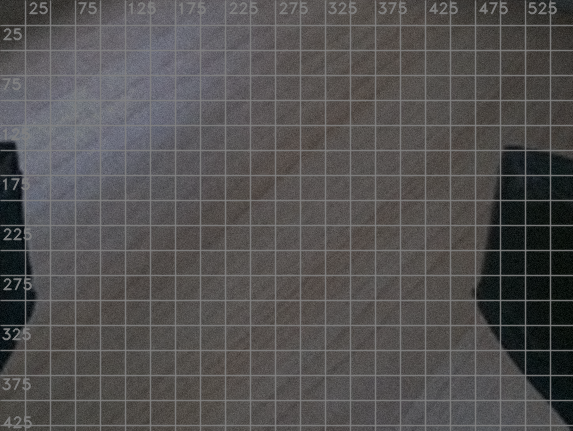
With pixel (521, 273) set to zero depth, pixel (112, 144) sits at seventy-four millimetres.
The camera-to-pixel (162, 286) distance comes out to one hundred sixty-six millimetres.
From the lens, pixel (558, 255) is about ninety-one millimetres away.
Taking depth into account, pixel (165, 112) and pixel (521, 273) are one hundred twelve millimetres apart.
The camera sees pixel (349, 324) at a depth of one hundred eighty-four millimetres.
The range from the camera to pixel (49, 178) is one hundred sixty-two millimetres.
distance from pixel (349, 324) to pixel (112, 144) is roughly seventy-eight millimetres
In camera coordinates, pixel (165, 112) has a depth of one hundred eighty-three millimetres.
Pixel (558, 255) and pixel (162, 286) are ninety-nine millimetres apart.
